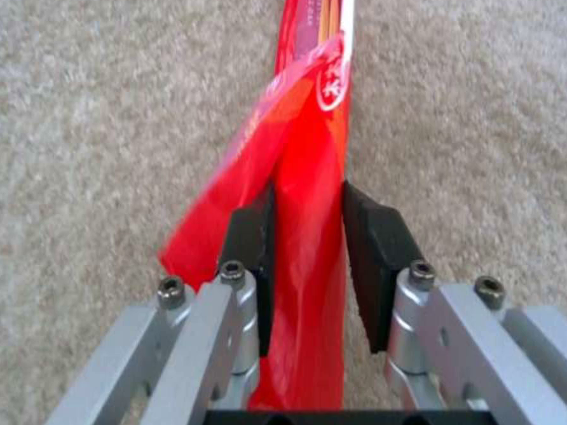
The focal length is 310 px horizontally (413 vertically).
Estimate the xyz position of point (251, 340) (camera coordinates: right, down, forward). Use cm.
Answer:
(-0.9, 2.7, 8.4)

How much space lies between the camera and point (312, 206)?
0.398 ft

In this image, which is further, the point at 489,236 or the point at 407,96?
the point at 407,96

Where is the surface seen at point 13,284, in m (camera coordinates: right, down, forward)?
(-0.130, 0.026, 0.146)

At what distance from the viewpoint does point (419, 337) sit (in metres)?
0.080

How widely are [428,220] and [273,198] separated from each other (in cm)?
8.9

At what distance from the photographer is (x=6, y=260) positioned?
0.149 m

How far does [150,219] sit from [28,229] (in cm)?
6.3

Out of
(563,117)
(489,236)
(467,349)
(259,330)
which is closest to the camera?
(467,349)

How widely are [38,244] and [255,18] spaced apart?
0.540ft

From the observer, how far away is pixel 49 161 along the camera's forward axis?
169 mm

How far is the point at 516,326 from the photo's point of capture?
72 mm

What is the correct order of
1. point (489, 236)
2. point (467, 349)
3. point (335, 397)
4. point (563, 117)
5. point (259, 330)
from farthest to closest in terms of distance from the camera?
1. point (563, 117)
2. point (489, 236)
3. point (335, 397)
4. point (259, 330)
5. point (467, 349)

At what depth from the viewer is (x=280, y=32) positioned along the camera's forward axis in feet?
0.624

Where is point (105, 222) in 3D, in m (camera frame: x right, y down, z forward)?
(-0.092, 0.004, 0.157)

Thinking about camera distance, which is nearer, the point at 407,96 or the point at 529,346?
the point at 529,346

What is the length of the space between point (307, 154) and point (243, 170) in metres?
0.028

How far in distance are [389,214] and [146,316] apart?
78mm

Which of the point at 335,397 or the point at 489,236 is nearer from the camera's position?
the point at 335,397

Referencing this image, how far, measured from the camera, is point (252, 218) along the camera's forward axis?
0.103 m

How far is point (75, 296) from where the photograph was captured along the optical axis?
144 mm

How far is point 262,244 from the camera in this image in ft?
0.308

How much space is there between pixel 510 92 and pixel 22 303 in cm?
28.3
